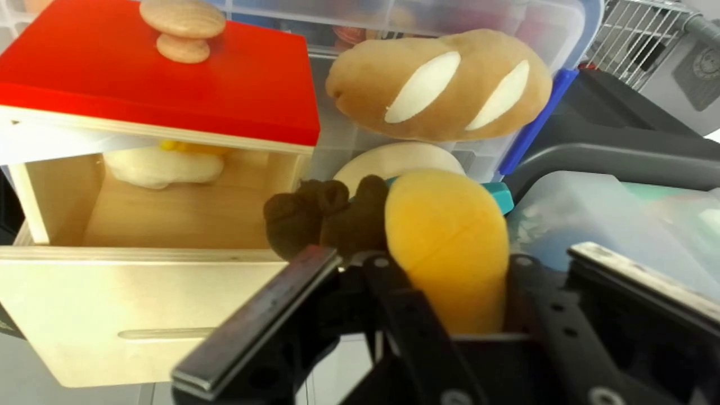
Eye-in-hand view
Prompt: what depth is the bread plushie at [438, 84] at
Report lengths in millimeters. Leave out the unit.
Response: 213

Prompt: what depth is the white container at [394, 160] at
Report lengths in millimeters. Leave out the unit.
Response: 288

Prompt: what depth is the yellow plushie at [450, 225] at
Report lengths in millimeters. Leave out the unit.
Response: 131

Prompt: what depth is the spot at [368, 257] at
Report lengths in millimeters. Leave out the unit.
Response: 130

Prompt: what depth is the spot at [625, 229] at
Report lengths in millimeters. Leave out the unit.
Response: 376

Prompt: what depth is the spot at [88, 358] at
Report lengths in millimeters. Leave out the unit.
Response: 249

Prompt: Say the depth of the spot at [250, 105]. Report lengths in millimeters. Leave out the unit.
Response: 166

